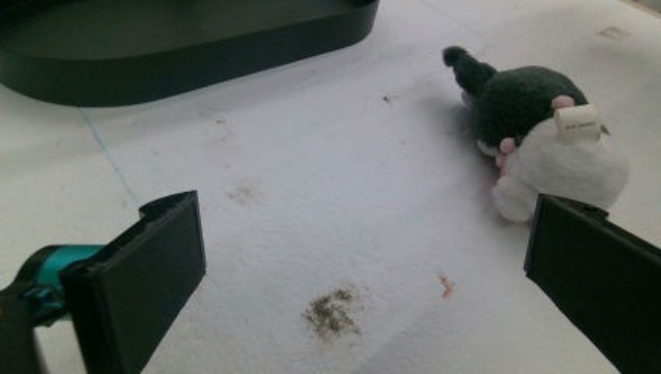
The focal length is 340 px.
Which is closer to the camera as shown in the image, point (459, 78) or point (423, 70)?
point (459, 78)

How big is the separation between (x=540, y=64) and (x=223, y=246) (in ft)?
1.09

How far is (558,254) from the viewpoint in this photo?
0.08 meters

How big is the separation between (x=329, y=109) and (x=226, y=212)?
102mm

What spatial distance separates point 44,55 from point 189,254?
0.721 feet

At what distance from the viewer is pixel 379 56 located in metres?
0.28

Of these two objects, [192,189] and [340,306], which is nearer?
[340,306]

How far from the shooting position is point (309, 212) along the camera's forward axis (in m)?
0.17

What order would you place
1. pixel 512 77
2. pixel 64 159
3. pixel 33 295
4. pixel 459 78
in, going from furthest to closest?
pixel 459 78, pixel 512 77, pixel 64 159, pixel 33 295

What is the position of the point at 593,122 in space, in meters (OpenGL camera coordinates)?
(0.117, 0.029, -0.149)

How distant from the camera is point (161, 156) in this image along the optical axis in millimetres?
178

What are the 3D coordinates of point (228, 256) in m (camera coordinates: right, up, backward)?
(-0.045, -0.031, -0.150)

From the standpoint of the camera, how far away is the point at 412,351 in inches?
5.40

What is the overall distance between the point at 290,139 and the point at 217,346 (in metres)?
0.12

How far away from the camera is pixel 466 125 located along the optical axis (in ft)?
0.79

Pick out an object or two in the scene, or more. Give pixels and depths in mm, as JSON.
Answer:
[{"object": "plush toy", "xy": [537, 136], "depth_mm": 165}]

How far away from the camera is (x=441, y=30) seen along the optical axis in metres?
0.33

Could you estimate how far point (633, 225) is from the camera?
8.02 inches
